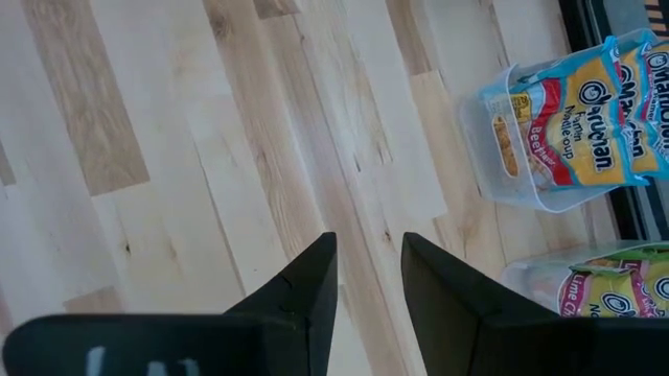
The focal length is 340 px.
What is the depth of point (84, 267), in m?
0.271
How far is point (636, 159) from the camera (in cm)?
31.3
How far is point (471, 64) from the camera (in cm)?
37.9
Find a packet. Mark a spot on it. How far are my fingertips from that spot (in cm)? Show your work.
Where the fingertips would meet: pixel (373, 247), depth ≈ 10.9 cm
Packet: pixel (570, 115), depth ≈ 31.1 cm
Ahead = object depth − fingertip depth = 31.1 − 10.9 = 20.2 cm
Right of the fingertips ≈ 20.1 cm
Down from the fingertips ≈ -8.7 cm
Straight-line distance = √(ahead² + right² + down²) = √(20.2² + 20.1² + (-8.7)²) = 29.8 cm
